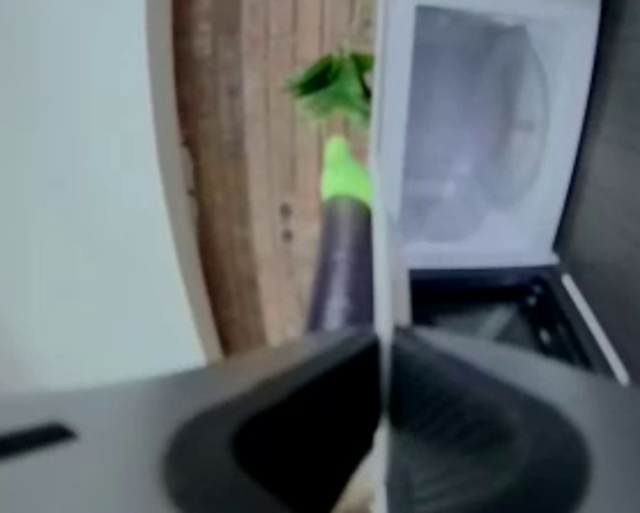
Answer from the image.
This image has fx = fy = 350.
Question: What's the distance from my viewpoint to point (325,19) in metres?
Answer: roughly 0.568 m

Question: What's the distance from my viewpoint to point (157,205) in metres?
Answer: roughly 0.711 m

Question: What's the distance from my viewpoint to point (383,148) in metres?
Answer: roughly 0.334 m

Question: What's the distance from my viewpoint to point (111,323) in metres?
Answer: roughly 0.959 m

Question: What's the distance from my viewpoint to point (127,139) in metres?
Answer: roughly 0.635 m

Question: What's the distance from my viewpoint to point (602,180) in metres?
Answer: roughly 0.285 m

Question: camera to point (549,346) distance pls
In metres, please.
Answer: roughly 0.322 m

